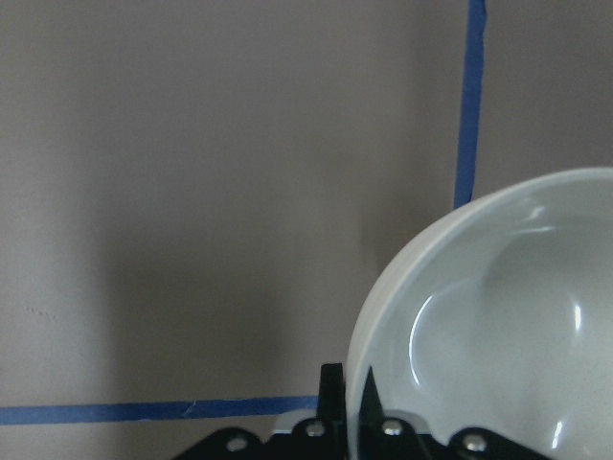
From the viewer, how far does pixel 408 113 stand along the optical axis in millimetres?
216

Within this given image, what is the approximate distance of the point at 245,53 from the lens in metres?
0.204

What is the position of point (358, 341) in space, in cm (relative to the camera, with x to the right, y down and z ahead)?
(1.7, 3.7, 15.1)

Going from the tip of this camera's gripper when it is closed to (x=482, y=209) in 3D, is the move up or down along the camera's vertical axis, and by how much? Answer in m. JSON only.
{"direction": "up", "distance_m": 0.065}

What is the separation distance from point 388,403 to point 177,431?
112 millimetres

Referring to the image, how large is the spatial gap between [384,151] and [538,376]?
0.415 ft

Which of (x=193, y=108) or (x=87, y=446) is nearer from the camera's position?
(x=193, y=108)

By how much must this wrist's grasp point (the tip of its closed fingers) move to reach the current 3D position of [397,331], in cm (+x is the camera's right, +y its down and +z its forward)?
(2.8, -1.3, 4.1)

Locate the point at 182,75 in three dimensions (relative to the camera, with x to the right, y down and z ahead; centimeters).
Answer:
(-5.8, -7.2, 20.3)

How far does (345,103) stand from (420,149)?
0.043 m

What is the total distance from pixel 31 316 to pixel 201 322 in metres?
0.081

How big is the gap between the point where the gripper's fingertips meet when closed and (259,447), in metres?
0.059

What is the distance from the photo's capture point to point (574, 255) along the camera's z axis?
0.189m

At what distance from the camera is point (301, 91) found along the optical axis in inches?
8.25

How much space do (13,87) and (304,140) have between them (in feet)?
0.433

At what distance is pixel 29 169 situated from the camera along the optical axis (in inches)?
8.01

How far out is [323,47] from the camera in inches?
8.17

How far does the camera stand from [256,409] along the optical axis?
0.233 m

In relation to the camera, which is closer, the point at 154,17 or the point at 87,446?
the point at 154,17

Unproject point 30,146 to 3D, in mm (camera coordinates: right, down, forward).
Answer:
(-127, -39, 202)

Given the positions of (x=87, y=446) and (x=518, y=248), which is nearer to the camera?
(x=518, y=248)

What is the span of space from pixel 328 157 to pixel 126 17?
11.0 centimetres

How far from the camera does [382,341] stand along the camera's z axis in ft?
0.642

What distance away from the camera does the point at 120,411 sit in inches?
8.89

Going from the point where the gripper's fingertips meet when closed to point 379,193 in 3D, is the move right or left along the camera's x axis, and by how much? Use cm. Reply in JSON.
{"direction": "right", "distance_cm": 2.3}
